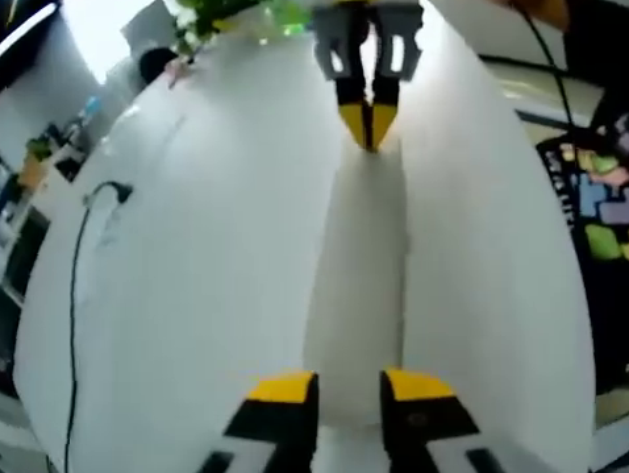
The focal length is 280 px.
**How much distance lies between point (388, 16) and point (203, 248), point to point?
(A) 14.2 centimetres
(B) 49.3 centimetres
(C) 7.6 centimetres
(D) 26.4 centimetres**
D

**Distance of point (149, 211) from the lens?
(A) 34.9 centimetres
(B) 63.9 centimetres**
A

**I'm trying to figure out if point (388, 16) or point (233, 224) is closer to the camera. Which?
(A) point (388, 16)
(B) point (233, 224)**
A

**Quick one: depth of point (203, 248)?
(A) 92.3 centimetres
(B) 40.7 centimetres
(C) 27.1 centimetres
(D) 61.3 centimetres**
C

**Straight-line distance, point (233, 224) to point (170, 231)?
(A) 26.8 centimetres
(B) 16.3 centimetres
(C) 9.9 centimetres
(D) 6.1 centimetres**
C

